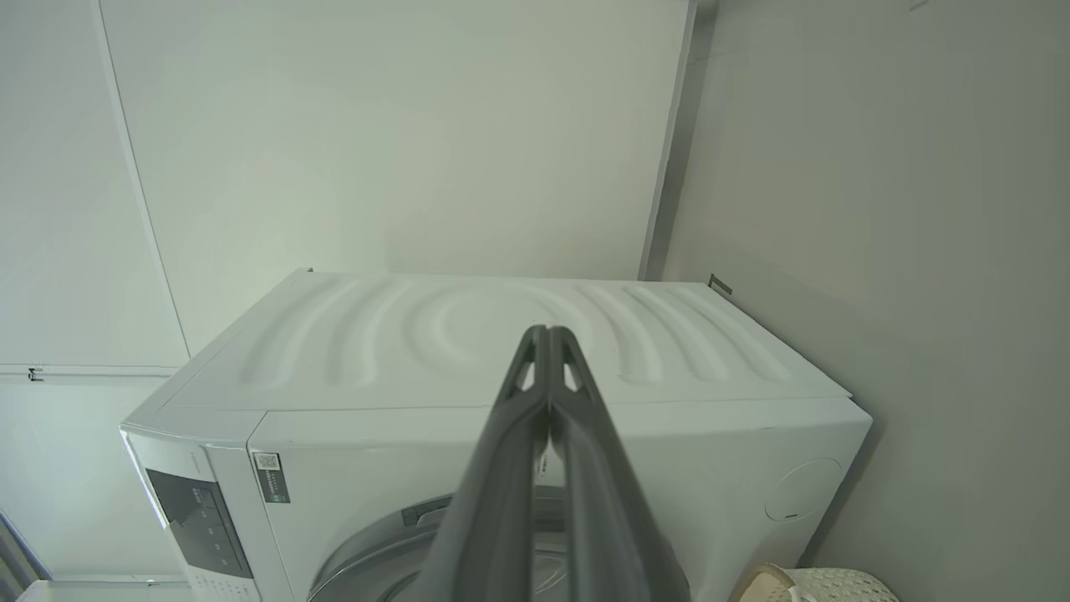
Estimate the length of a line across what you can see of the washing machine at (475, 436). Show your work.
Actual span ≈ 69.0 cm
Edges: (123, 436), (864, 436)
Apparent span = 864 - 123 = 741 px
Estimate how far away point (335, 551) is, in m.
0.395
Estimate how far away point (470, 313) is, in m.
0.546
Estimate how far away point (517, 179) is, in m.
0.800
